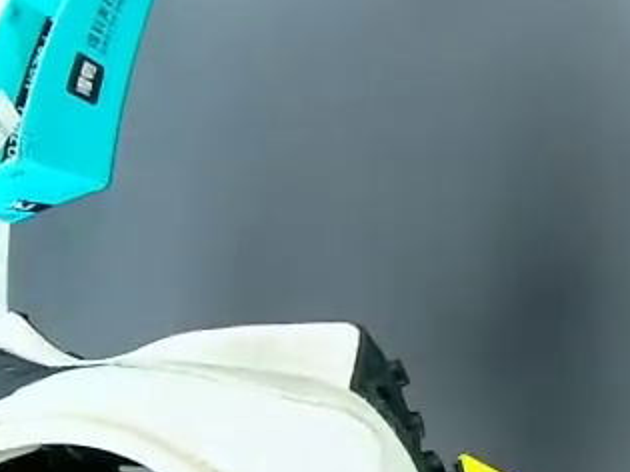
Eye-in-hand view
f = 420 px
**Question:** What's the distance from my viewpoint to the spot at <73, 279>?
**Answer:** ~516 millimeters.

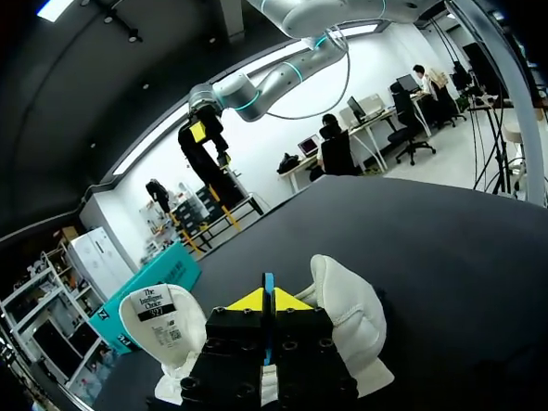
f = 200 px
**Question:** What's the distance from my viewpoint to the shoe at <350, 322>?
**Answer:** ~92 millimeters.

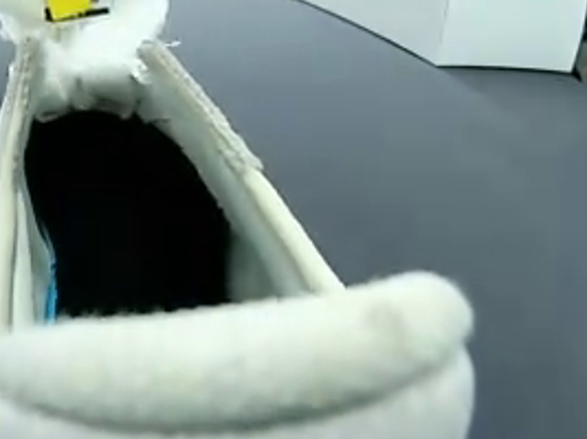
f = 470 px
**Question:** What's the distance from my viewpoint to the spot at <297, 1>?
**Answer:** ~690 millimeters.

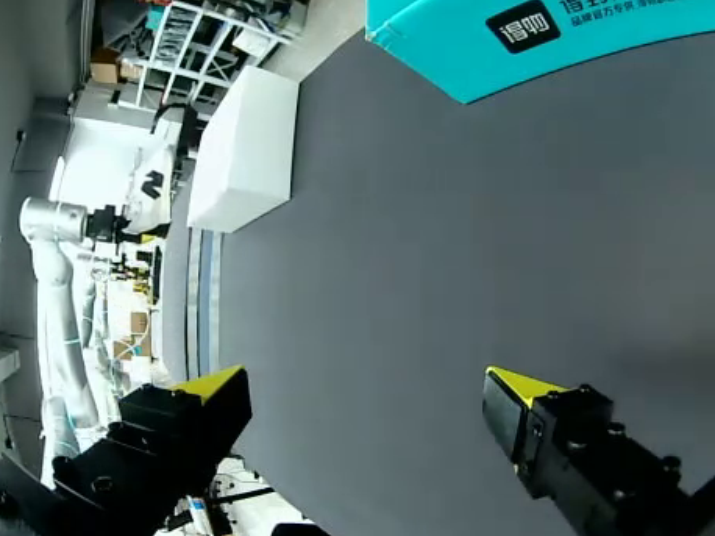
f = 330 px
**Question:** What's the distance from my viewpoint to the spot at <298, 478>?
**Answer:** ~573 millimeters.

